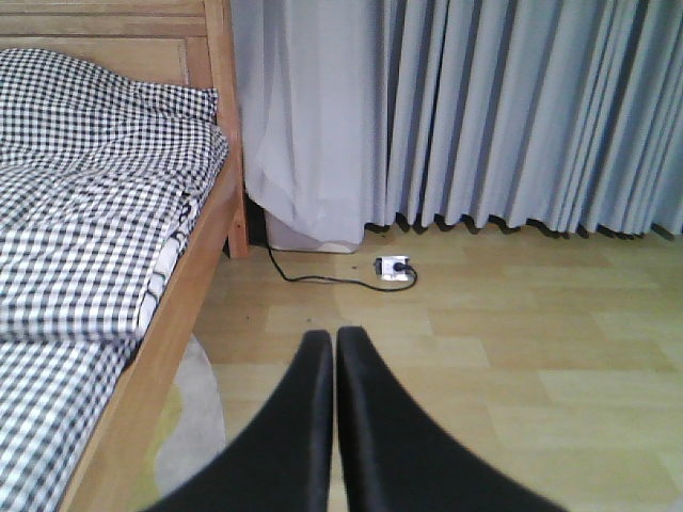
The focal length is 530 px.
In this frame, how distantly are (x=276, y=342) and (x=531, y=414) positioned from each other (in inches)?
26.69

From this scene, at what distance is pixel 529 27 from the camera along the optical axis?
168.3 centimetres

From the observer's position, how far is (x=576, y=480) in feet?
3.708

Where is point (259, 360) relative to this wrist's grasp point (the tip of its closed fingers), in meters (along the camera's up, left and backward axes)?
(-0.312, 0.188, -1.301)

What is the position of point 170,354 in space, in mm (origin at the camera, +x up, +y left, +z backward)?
(-236, 308, -1025)

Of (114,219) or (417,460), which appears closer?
(417,460)

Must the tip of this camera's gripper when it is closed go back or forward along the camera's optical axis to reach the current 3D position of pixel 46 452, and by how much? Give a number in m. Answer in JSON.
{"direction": "forward", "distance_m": 0.511}

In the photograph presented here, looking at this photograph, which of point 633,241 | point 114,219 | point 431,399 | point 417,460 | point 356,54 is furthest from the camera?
point 633,241

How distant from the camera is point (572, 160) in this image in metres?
1.855

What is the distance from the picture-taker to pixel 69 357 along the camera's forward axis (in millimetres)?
748

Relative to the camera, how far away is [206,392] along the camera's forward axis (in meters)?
1.310

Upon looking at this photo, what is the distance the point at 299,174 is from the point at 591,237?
1.161 m

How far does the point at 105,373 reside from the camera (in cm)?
77.2

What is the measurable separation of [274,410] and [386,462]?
2.2 cm

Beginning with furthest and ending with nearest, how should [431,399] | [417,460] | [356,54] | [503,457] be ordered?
[356,54] > [431,399] > [503,457] > [417,460]

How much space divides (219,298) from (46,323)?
898 mm

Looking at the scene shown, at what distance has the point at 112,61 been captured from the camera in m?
1.525

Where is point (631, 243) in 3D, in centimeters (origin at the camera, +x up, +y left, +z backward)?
(-4.1, -112.6, -199.0)

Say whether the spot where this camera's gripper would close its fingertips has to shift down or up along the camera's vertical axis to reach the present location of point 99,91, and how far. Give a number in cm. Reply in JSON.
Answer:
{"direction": "up", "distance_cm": 41.1}

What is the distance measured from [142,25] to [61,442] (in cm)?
119.4

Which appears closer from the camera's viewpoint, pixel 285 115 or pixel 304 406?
pixel 304 406

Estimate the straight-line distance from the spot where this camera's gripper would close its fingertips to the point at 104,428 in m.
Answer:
0.745

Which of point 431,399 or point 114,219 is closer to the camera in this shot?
point 114,219

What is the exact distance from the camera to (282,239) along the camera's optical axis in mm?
1865

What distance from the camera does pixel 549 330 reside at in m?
1.552

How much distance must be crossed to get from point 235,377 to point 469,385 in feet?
1.969

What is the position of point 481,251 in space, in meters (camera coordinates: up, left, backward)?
(-0.067, -0.554, -1.929)
